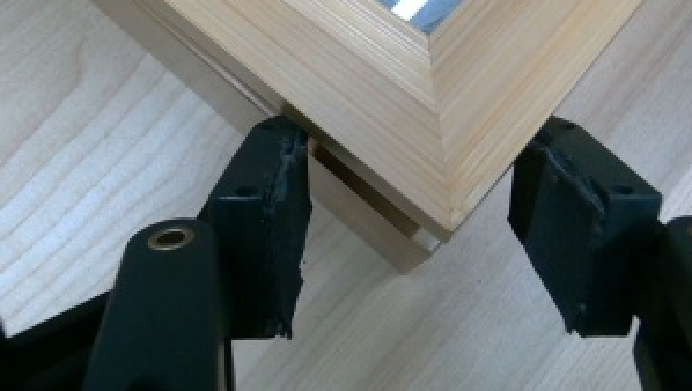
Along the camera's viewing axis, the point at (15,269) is 18.0 centimetres out.
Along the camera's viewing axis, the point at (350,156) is 8.9 centimetres out.
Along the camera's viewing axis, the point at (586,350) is 16.6 centimetres out.
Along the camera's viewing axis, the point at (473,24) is 9.0 centimetres out.
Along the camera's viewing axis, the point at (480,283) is 17.2 centimetres out.
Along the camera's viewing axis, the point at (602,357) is 16.5 centimetres out.
